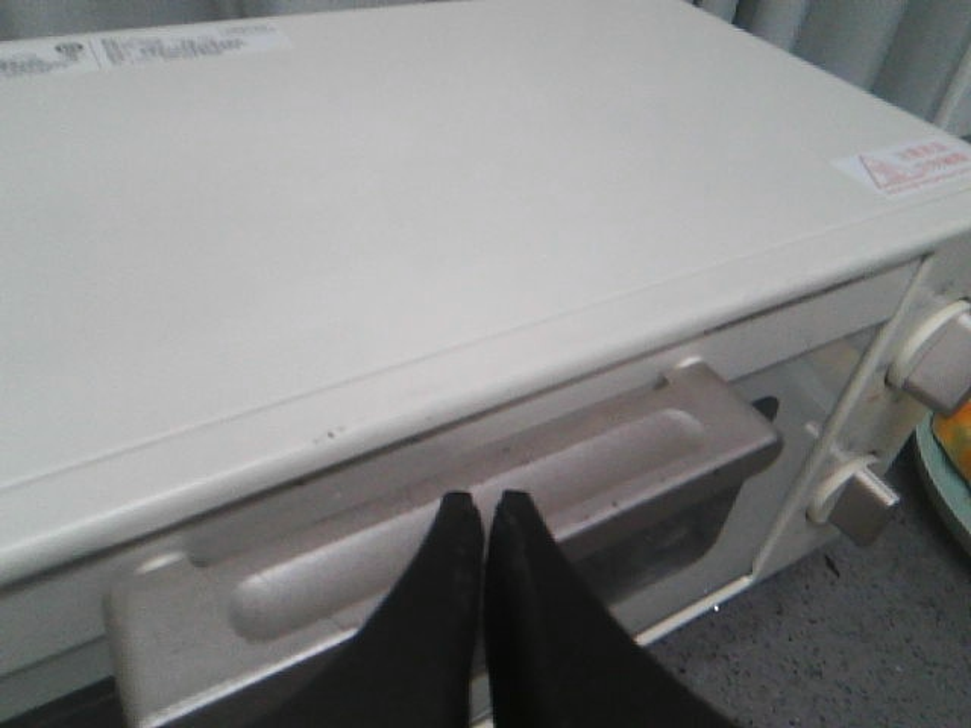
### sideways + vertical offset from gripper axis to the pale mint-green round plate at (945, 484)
Move the gripper 0.238 m to the right and 0.135 m down.

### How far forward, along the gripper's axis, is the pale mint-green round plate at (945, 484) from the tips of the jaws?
0.233 m.

